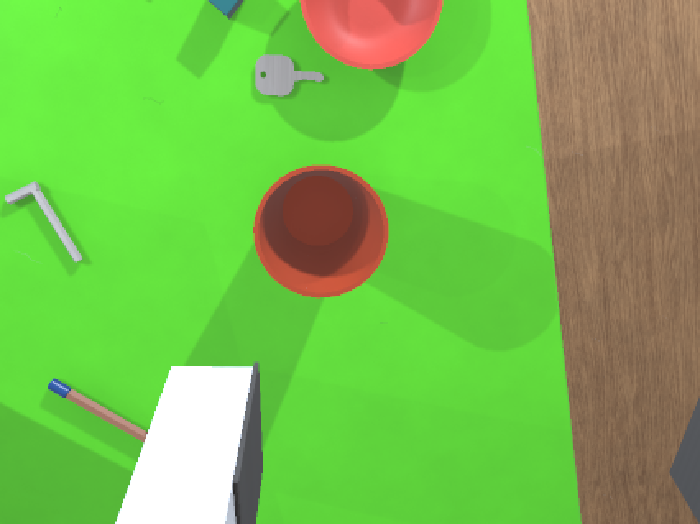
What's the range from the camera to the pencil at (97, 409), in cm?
It's roughly 47.3 cm from the lens.
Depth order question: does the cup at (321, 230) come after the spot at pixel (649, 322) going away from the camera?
No.
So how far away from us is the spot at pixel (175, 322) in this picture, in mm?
Somewhere near 470 mm.
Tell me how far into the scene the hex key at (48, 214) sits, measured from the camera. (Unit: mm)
Roughly 439 mm.
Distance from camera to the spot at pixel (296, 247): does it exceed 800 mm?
No.
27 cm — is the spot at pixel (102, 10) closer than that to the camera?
No.
